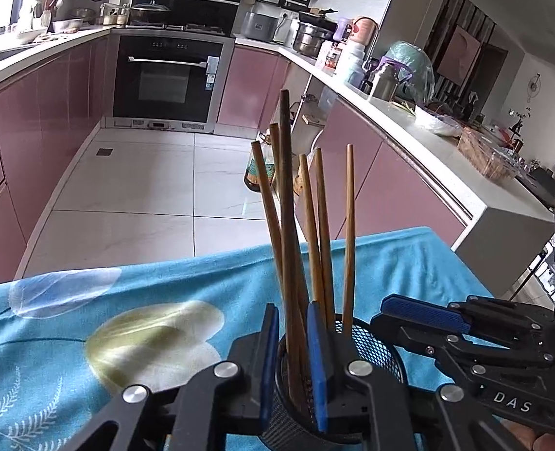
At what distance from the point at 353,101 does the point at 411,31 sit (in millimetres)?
912

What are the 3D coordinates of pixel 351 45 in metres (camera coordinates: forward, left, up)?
(1.408, -0.397, 1.000)

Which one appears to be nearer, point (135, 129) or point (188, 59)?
point (188, 59)

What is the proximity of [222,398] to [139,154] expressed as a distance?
2.03m

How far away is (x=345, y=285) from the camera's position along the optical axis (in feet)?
0.61

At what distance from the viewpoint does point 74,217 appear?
1.24m

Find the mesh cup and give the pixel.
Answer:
(295, 440)

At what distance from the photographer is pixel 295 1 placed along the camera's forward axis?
6.811 ft

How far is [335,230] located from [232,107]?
4.878 feet

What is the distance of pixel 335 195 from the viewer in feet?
3.80

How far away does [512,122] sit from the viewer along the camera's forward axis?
337.0 centimetres

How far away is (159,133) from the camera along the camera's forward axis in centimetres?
208.3

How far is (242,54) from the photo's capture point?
1.88 m

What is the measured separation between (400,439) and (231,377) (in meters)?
0.05

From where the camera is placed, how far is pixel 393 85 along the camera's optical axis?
110.4 cm

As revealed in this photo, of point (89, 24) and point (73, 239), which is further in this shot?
point (89, 24)

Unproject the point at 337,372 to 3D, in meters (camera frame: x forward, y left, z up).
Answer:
(0.077, -0.017, -0.042)

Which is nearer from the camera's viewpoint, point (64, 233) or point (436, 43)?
point (64, 233)
